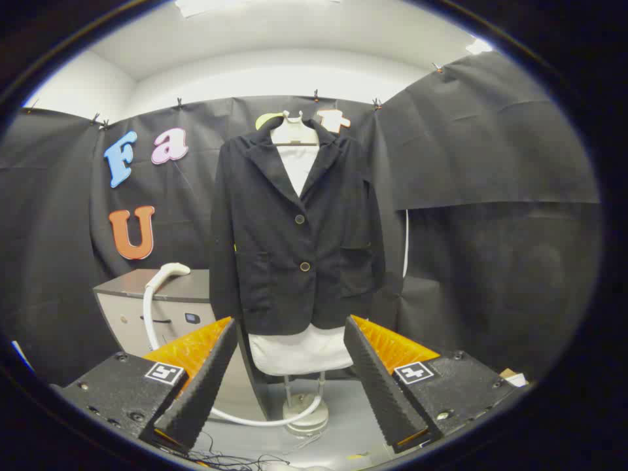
| Distance (the grey cabinet at pixel (157, 308), the white garment at pixel (301, 350)) | 0.432m |
| the grey cabinet at pixel (157, 308) camera depth | 0.444m |
| depth at the point at (439, 362) | 0.069m |
